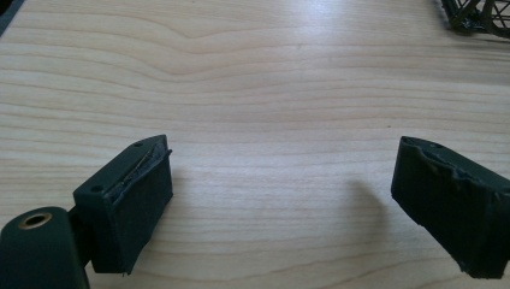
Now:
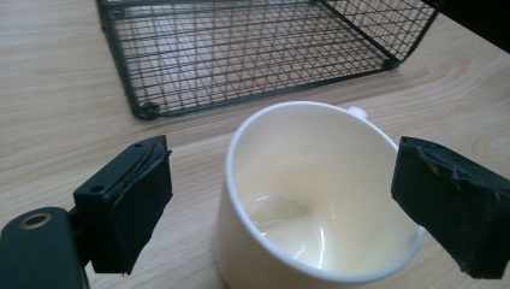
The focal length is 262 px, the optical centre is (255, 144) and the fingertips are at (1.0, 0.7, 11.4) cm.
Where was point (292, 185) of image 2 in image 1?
out of view
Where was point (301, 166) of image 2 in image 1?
out of view
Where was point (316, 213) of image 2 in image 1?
out of view
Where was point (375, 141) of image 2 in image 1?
out of view
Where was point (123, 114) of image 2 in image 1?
[424, 17]
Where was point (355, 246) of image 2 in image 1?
out of view
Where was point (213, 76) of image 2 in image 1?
out of view
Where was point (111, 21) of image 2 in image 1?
out of view
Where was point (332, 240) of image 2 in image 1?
out of view
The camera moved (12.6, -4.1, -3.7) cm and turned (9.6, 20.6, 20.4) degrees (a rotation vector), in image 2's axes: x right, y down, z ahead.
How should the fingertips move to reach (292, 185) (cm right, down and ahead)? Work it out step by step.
In image 1: out of view, so can't triangulate
Depth ≈ 18.0 cm
Right of the camera = (x − centre x) × depth ÷ focal length = (292 − 255) × 18.0 ÷ 262 = 2.5 cm
Down from the camera = (y − centre y) × depth ÷ focal length = (185 − 144) × 18.0 ÷ 262 = 2.8 cm
From the fingertips = (right, down, depth) − fingertips = (2.5, 2.8, 18.0) − (1.0, 0.7, 11.4) = (1.5, 2.1, 6.6) cm
Between the fingers? no
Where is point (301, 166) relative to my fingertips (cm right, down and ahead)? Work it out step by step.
In image 1: out of view, so can't triangulate
Depth ≈ 16.3 cm
Right of the camera = (x − centre x) × depth ÷ focal length = (301 − 255) × 16.3 ÷ 262 = 2.9 cm
Down from the camera = (y − centre y) × depth ÷ focal length = (166 − 144) × 16.3 ÷ 262 = 1.4 cm
From the fingertips = (right, down, depth) − fingertips = (2.9, 1.4, 16.3) − (1.0, 0.7, 11.4) = (1.9, 0.7, 4.9) cm
Between the fingers? no
